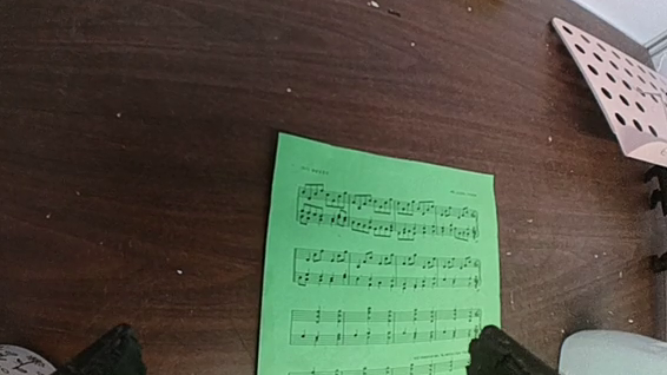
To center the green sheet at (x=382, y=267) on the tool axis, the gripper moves 57 millimetres right and 109 millimetres down.
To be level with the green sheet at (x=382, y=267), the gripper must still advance 159 millimetres.
